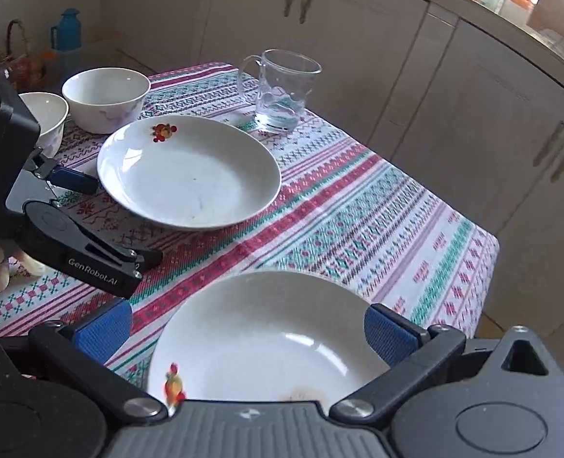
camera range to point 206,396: 9 inches
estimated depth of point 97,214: 12 inches
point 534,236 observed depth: 32 inches
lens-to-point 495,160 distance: 32 inches
